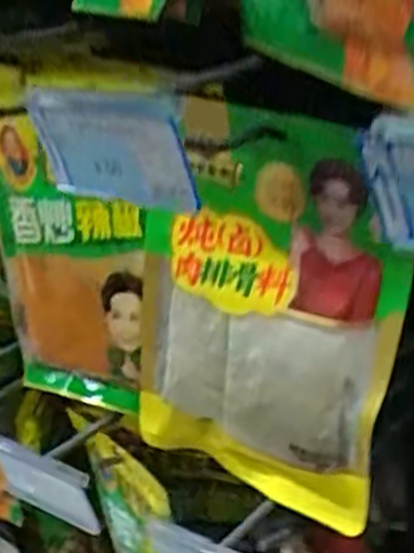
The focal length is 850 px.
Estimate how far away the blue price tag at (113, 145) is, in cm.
33.3
